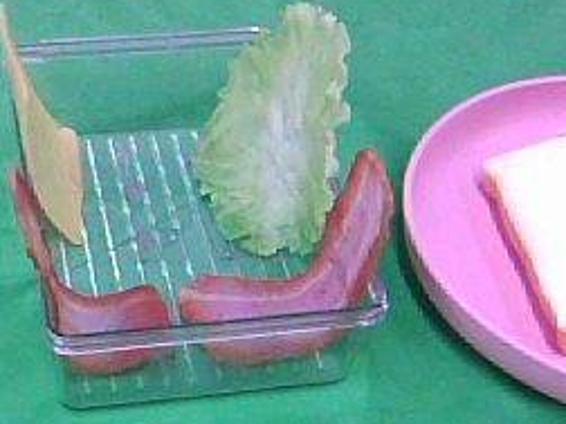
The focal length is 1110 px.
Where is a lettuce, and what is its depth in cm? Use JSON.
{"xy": [266, 164], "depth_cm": 49.6}
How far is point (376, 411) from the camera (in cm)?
45.5
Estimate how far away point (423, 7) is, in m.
0.65
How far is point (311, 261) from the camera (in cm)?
50.8
